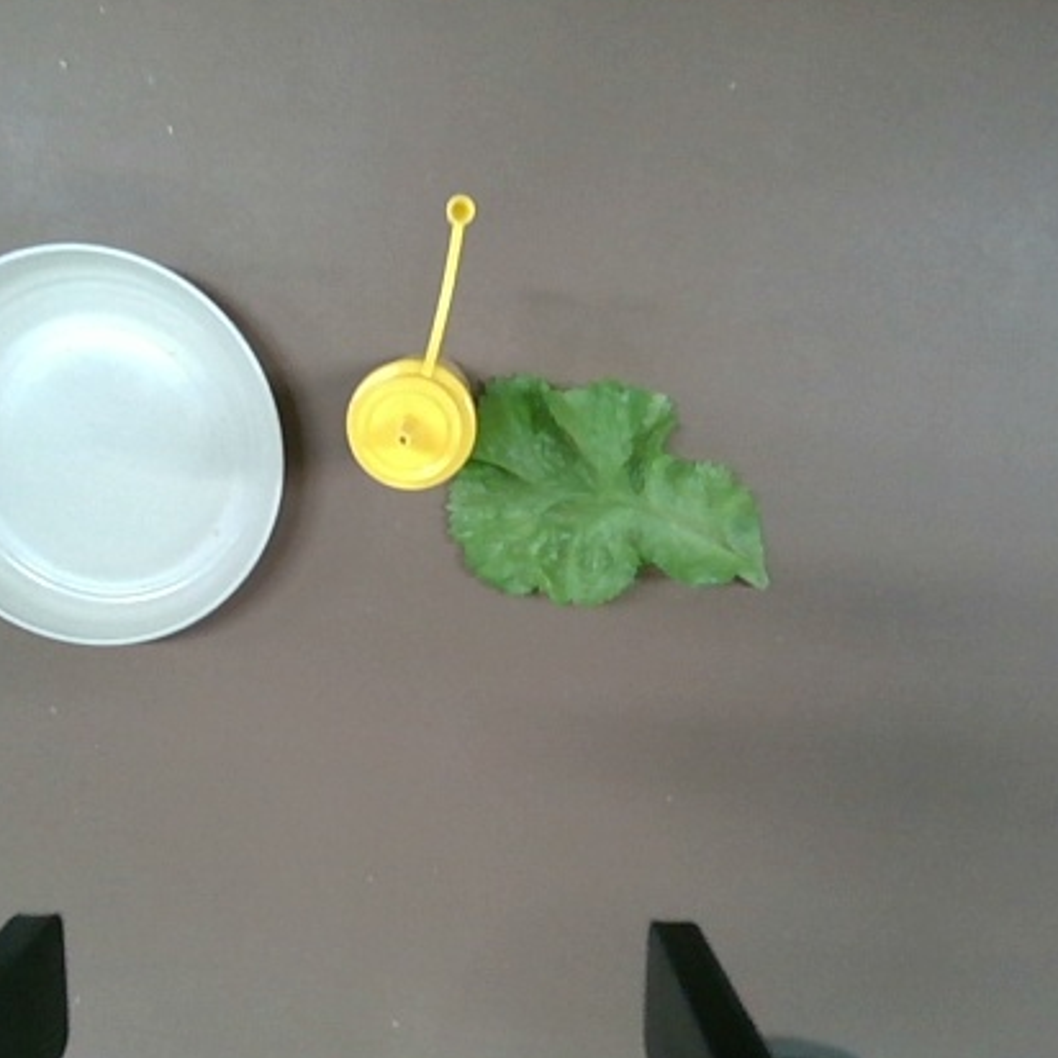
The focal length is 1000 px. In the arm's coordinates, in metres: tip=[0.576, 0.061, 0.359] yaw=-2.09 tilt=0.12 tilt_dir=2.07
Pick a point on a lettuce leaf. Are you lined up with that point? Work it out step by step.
Lettuce leaf: pixel (604, 489)
Spot straight below the gripper: (444, 547)
Gap right in the picture ~ 0.080 m
Gap up in the picture ~ 0.031 m
Picture right, in the arm's axes = (cos(yaw), sin(yaw)) = (cos(-2.09), sin(-2.09)) = (-0.496, -0.868)
Picture up, in the arm's axes = (-sin(yaw), cos(yaw)) = (0.868, -0.496)
Move = gap right * picture right + gap up * picture up = 0.080 * (-0.496, -0.868) + 0.031 * (0.868, -0.496) = (-0.013, -0.085) m
Target = tip + move = (0.576, 0.061) + (-0.013, -0.085) = (0.563, -0.024) m
Length of the move = sqrt((-0.013)**2 + (-0.085)**2) = 0.086 m
Lined up (within 0.02 m)? 0.086 >= 0.02, so no
